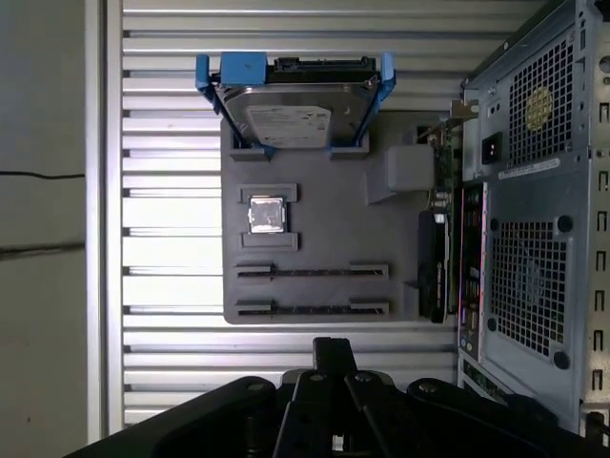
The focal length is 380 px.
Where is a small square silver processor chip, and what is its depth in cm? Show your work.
Position in the image: (265, 210)
Edges: (248, 215), (285, 215)
Apparent span = 285 - 248 = 37 px
Real span ~ 3.5 cm
Depth = focal length * real span / apparent span = 380 * 3.5 / 37 = 35.9 cm
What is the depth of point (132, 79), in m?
0.375
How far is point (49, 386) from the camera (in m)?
1.165
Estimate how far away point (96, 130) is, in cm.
37.1
